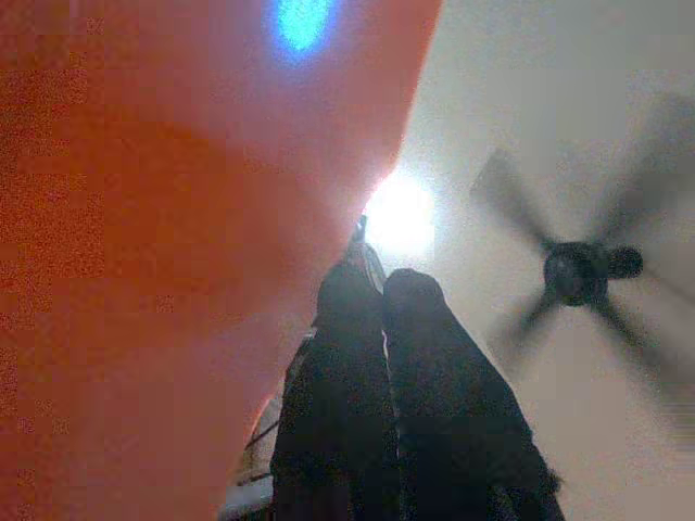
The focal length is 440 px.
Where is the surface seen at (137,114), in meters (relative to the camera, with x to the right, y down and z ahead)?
(-0.040, -0.028, 0.082)

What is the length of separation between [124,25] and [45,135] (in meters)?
0.024

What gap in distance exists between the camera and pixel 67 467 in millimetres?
85

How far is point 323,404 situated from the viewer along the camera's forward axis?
0.060m

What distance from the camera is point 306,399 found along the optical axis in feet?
0.203

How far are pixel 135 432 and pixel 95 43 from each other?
7.5 centimetres

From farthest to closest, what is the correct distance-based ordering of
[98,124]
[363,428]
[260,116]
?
[260,116], [98,124], [363,428]

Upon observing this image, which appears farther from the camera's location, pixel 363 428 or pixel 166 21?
pixel 166 21

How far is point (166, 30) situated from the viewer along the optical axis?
0.081m

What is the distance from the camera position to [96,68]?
0.248 ft

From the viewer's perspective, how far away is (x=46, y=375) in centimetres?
8.1

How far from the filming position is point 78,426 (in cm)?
8.5

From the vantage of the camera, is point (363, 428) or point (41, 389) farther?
point (41, 389)

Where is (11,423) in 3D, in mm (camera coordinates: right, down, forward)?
(-61, 28, 79)

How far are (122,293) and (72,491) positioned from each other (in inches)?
1.55

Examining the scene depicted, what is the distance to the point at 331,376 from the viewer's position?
64 millimetres

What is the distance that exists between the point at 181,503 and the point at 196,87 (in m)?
0.091
